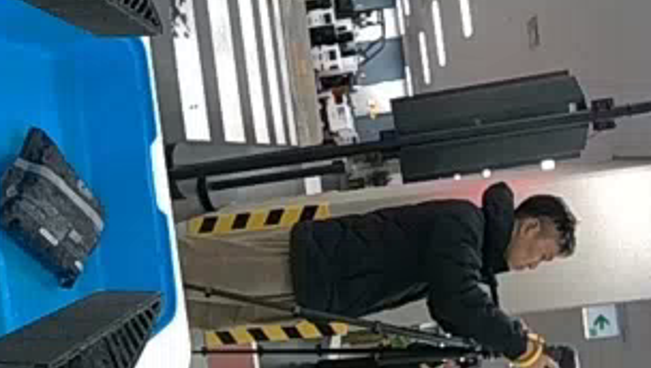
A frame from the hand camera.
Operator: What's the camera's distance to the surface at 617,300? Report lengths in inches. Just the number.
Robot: 94.6
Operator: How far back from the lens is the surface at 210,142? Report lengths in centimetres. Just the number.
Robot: 314.2
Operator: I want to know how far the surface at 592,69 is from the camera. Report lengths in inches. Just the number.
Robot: 124.6
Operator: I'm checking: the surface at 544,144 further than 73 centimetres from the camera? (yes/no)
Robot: Yes.
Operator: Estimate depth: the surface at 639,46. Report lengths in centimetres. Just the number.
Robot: 264.6
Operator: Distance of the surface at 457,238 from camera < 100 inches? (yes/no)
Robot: Yes.
